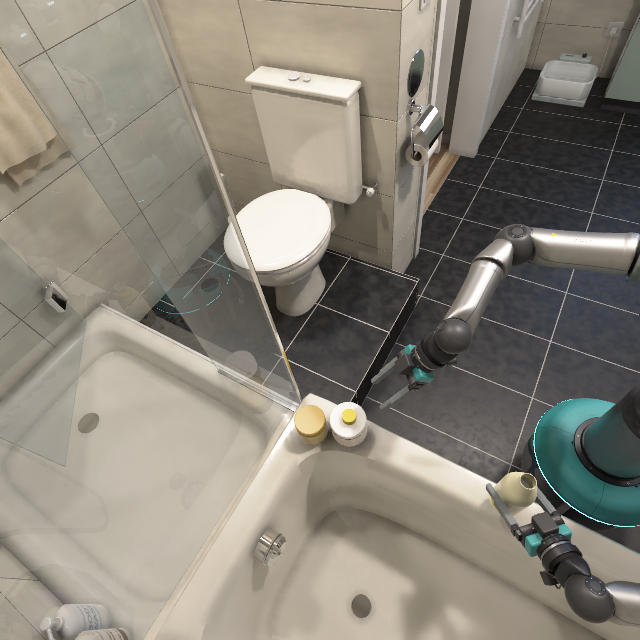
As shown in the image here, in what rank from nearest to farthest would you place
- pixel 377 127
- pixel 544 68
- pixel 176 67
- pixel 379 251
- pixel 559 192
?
pixel 176 67
pixel 377 127
pixel 379 251
pixel 559 192
pixel 544 68

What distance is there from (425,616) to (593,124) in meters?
2.946

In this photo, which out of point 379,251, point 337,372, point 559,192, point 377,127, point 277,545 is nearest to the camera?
point 277,545

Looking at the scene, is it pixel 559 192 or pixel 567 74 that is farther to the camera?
pixel 567 74

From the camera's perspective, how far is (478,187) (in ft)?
7.956

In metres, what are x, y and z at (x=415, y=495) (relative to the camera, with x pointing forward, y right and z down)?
(1.089, 0.253, 0.465)

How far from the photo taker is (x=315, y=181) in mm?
1569

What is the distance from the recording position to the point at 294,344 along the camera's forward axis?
1722 mm

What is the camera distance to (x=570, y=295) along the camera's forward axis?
6.317 feet

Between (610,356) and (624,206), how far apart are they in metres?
0.987

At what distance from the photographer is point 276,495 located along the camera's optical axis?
1033 mm

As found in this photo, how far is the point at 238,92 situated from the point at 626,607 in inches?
70.17

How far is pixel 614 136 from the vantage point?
2.546 metres

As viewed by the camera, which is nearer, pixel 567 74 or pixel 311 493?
pixel 311 493

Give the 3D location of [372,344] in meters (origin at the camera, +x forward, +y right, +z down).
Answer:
(1.678, 0.214, 0.100)

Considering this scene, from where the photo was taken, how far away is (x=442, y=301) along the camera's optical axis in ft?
6.531

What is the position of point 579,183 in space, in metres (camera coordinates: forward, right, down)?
(2.345, 1.480, -0.779)

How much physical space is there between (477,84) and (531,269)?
1.076m

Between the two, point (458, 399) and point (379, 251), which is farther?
point (379, 251)

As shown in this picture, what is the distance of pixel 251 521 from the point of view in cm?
99.5

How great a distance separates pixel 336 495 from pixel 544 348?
3.688 feet

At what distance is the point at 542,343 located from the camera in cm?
180.2

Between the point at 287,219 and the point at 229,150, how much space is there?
1.929 ft
